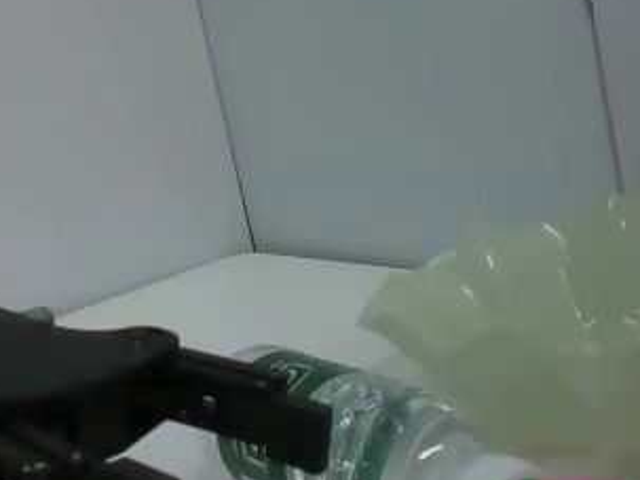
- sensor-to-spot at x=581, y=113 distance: 69 cm.
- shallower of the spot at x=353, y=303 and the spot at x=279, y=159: The spot at x=353, y=303.
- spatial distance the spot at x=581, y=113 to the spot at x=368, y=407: 29 cm.
